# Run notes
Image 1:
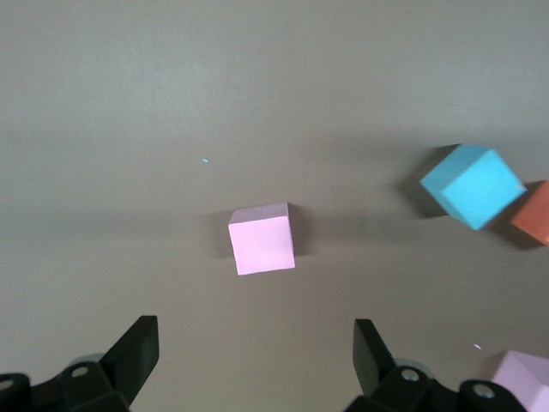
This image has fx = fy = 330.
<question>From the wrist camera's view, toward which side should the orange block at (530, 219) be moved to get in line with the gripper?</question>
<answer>Left</answer>
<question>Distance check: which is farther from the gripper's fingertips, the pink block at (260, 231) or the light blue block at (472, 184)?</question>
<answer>The light blue block</answer>
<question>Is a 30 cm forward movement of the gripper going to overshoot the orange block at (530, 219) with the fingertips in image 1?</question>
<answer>Yes</answer>
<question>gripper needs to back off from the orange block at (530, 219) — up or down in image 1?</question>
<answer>Down</answer>
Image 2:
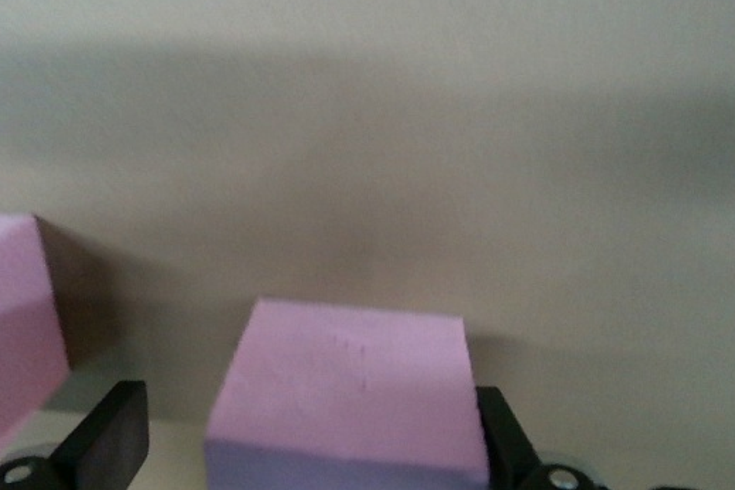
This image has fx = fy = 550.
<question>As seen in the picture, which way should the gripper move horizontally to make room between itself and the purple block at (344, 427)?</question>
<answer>Left</answer>
